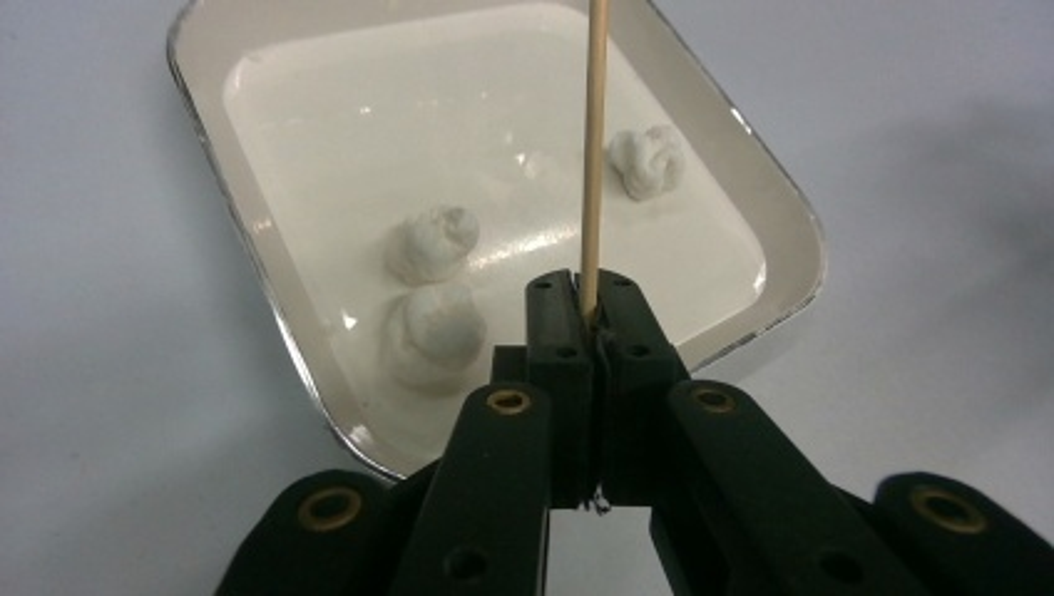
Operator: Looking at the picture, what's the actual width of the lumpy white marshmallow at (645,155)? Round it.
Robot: Roughly 2 centimeters.
